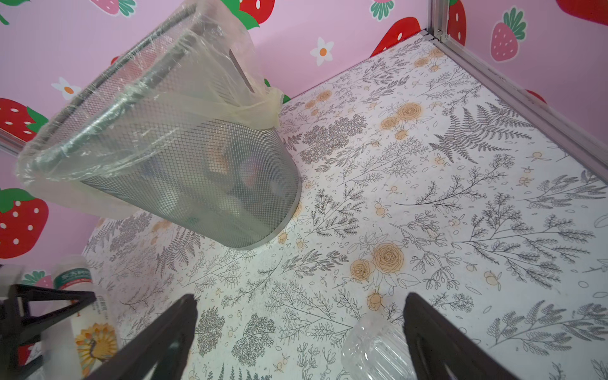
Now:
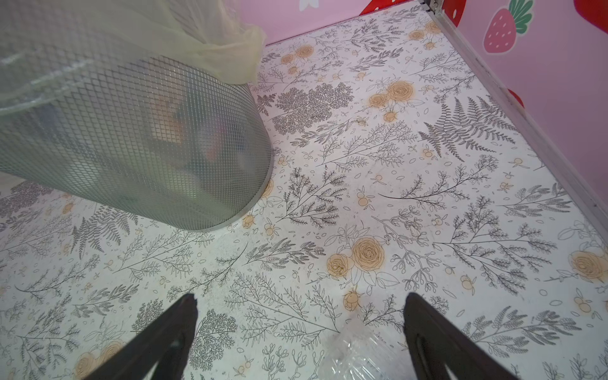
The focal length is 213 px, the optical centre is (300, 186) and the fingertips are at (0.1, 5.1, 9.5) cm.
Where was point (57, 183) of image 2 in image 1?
[155, 206]
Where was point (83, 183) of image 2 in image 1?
[169, 205]
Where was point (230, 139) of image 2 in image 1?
[263, 169]
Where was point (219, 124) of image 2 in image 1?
[254, 158]
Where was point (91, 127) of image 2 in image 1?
[176, 166]
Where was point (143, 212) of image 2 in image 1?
[204, 231]
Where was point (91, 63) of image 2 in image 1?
[178, 129]
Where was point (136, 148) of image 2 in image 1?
[200, 178]
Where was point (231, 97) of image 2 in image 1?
[261, 138]
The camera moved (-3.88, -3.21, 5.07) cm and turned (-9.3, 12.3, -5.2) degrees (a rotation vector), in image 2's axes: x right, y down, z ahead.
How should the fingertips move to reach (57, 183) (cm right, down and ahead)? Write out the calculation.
Same point in image 1: (155, 206)
Lens distortion: small, but non-square pixels can throw off triangulation
Depth by eye: about 16.0 cm
Right of the camera = (x - centre x) * depth / focal length = (57 - 300) * 16.0 / 213 = -18.3 cm
Down from the camera = (y - centre y) * depth / focal length = (183 - 186) * 16.0 / 213 = -0.2 cm
Offset = (right, down, depth) - fingertips = (-18.3, -0.2, 16.0) - (0.1, 5.1, 9.5) = (-18.4, -5.3, 6.5) cm
Between the fingers? no
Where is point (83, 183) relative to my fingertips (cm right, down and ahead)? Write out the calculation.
Same point in image 1: (169, 205)
Lens distortion: small, but non-square pixels can throw off triangulation
Depth by eye: about 16.6 cm
Right of the camera = (x - centre x) * depth / focal length = (83 - 300) * 16.6 / 213 = -16.9 cm
Down from the camera = (y - centre y) * depth / focal length = (183 - 186) * 16.6 / 213 = -0.2 cm
Offset = (right, down, depth) - fingertips = (-16.9, -0.2, 16.6) - (0.1, 5.1, 9.5) = (-17.0, -5.3, 7.1) cm
Between the fingers? no
